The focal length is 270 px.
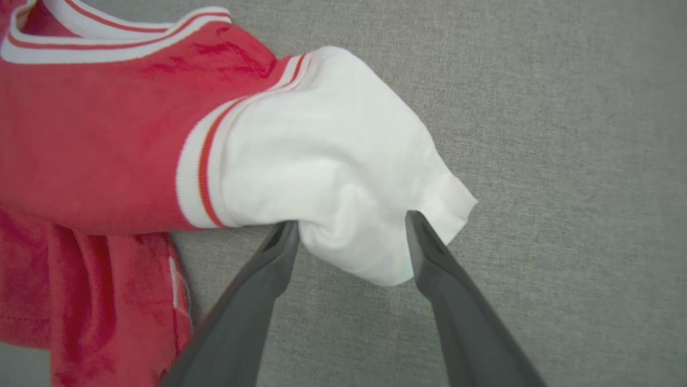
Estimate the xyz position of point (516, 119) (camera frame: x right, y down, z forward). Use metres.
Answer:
(0.091, -0.039, 0.136)

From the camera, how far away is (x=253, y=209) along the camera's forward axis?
0.097 meters

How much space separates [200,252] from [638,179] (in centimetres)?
23.0

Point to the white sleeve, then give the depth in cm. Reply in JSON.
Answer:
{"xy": [333, 151], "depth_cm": 9.8}

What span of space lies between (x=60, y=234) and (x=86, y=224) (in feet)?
0.159

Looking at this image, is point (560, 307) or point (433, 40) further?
point (433, 40)

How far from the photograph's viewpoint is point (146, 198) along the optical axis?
10.1 centimetres

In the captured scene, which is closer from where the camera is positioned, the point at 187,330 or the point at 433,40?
the point at 187,330

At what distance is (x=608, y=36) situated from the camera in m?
0.145

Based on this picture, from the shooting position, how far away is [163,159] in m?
0.099

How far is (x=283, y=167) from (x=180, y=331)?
0.098 metres

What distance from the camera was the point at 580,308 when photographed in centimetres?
12.0

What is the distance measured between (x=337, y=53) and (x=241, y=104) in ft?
0.151

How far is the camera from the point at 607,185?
12.8 cm

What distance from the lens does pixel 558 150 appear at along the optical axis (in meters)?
0.132

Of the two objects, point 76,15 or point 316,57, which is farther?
point 76,15

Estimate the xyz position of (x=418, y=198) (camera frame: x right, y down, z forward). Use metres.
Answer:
(0.033, 0.002, 0.114)

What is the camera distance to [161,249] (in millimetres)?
131
